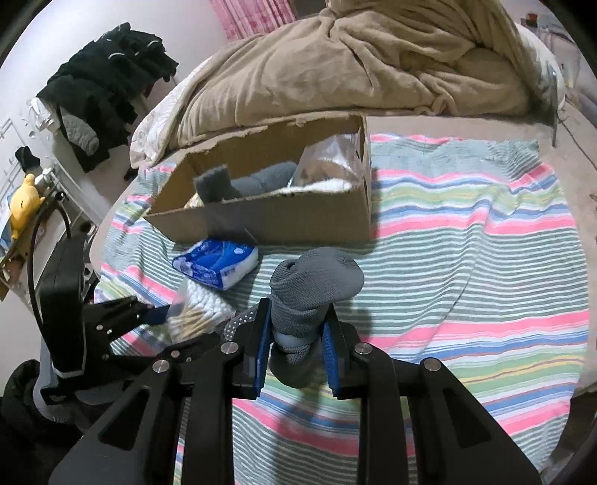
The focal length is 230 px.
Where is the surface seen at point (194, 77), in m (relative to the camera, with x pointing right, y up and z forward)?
(-0.323, 0.538, 0.542)

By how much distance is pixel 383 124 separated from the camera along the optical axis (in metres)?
0.35

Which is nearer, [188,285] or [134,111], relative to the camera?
[188,285]

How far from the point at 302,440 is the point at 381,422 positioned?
12.0 centimetres

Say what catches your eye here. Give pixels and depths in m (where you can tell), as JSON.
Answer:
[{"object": "grey dotted glove", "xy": [316, 277], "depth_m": 0.089}, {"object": "swab bag", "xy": [198, 310], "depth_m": 0.182}, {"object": "clear bag", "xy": [331, 156]}, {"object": "tissue pack", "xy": [216, 265], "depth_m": 0.182}, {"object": "beige blanket", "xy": [355, 63], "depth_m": 0.327}, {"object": "box", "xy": [298, 220], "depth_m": 0.183}]

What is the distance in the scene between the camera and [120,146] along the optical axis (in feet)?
4.35

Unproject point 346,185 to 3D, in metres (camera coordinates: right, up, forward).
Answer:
(0.038, 0.044, 0.164)

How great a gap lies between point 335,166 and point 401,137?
0.15 metres

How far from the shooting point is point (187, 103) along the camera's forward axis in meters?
0.56

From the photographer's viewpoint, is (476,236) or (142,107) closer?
(476,236)

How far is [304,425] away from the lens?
0.12 metres

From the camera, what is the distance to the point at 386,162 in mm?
247

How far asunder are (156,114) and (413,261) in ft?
3.04

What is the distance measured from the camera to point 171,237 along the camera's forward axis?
0.27 metres

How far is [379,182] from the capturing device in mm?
230

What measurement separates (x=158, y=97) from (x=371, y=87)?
186.2 cm

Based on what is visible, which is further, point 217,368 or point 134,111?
point 134,111

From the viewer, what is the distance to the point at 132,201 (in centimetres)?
42.0
